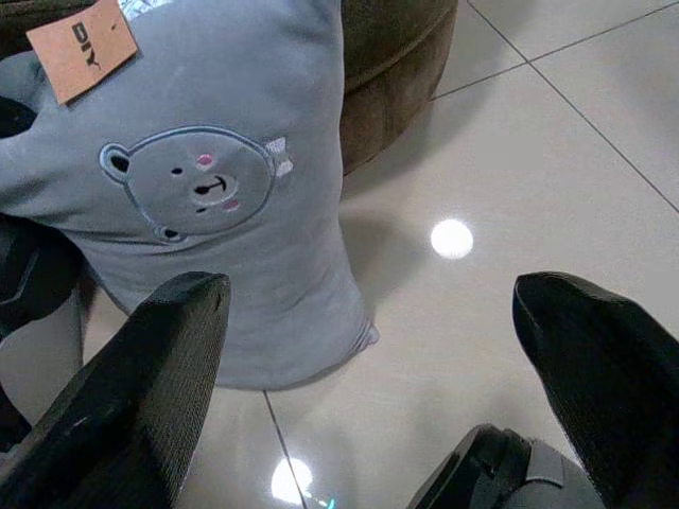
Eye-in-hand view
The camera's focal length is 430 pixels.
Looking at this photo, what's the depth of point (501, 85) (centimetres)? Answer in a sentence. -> From where the picture was taken, point (501, 85) is about 65.4 cm away.
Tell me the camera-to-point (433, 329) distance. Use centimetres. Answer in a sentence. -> Measured from the camera, point (433, 329) is 48.4 cm away.
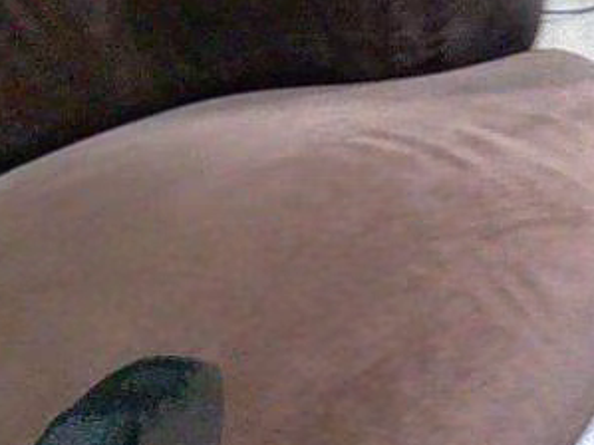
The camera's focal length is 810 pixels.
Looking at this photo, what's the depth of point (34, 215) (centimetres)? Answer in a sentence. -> From where the picture was taken, point (34, 215) is about 47.8 cm away.
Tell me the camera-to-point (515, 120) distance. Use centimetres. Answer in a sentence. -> Measured from the camera, point (515, 120) is 43.6 cm away.
